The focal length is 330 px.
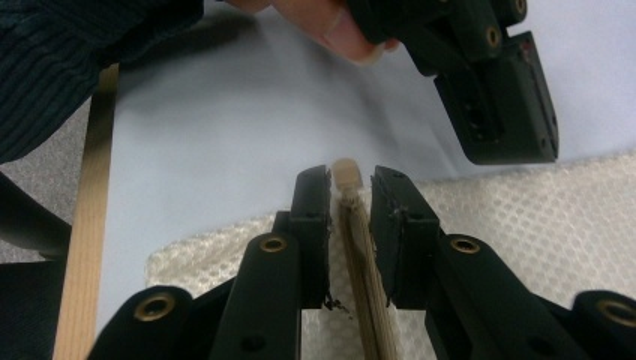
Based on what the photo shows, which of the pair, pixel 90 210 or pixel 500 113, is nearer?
pixel 500 113

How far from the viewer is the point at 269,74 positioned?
0.17m

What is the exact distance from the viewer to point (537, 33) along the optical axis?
0.17 m

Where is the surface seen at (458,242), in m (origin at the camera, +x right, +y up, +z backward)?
(0.029, -0.013, -0.066)

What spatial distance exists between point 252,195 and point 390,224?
7.6 centimetres

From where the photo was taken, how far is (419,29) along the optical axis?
7.8 centimetres

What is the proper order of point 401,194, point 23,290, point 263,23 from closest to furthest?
1. point 401,194
2. point 263,23
3. point 23,290

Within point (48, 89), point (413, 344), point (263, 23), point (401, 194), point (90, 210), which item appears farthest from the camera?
point (263, 23)

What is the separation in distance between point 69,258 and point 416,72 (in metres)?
0.18

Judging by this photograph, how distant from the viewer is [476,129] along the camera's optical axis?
3.78 inches

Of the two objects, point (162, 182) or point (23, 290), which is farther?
point (23, 290)

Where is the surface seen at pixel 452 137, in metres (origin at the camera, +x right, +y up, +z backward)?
(0.060, 0.019, -0.145)

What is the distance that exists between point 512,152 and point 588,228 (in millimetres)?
58

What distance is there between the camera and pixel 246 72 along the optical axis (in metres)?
0.17

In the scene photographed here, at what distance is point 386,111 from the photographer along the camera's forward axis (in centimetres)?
15.3

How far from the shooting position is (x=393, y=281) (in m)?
0.07

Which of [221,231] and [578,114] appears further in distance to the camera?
[578,114]

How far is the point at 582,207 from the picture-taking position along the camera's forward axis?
0.408 feet

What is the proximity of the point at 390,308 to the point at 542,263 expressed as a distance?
0.06 meters

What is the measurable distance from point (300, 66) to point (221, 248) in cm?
10.4

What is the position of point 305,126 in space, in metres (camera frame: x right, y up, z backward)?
(-0.006, 0.024, -0.151)

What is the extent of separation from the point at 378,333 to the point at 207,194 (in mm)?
86

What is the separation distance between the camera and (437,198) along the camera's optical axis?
0.418ft
